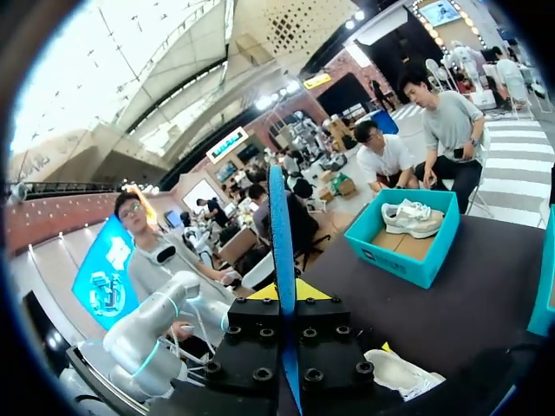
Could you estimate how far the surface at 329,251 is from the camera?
920 mm

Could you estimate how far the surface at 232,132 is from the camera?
6547 mm

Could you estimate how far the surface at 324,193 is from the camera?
3247 mm

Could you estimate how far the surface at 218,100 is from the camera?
5060 mm

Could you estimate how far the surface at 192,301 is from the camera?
531 mm

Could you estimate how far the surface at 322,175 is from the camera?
4195 mm

